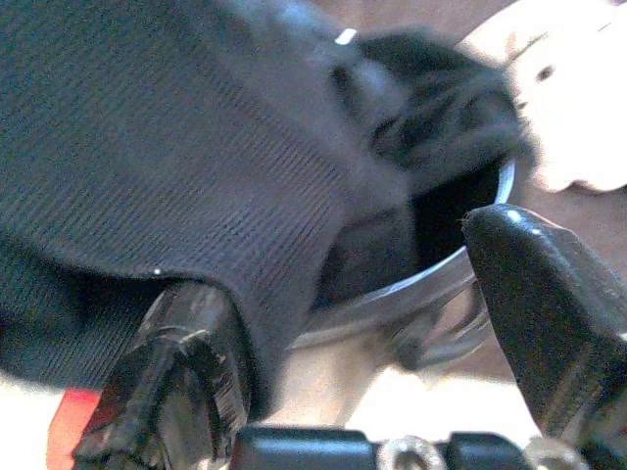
[request] Which one is farther, camera-wise: the spot at x=494, y=289 or the spot at x=217, y=382?
[reply] The spot at x=494, y=289
[request] What's the distance between the spot at x=93, y=57 and the spot at x=217, y=382, in millimetres? A rough figure will do.
[reply] 68 millimeters
[request] Can you measure the spot at x=480, y=173 to the spot at x=494, y=289, in millimetres? A rough figure will do.
[reply] 139 millimeters
[request] Not the pixel distance, the real one: how far is the spot at x=198, y=41 from the spot at x=310, y=251, in millimetres? A rough figure will do.
[reply] 54 millimeters
[request] Roughly how much farther back than the spot at x=198, y=41 is the spot at x=480, y=173, in millimetres? A rough figure will do.
[reply] 120 millimeters
[request] quick q: the spot at x=310, y=251 under 160 millimeters from the cam? Return a boolean.
[reply] True
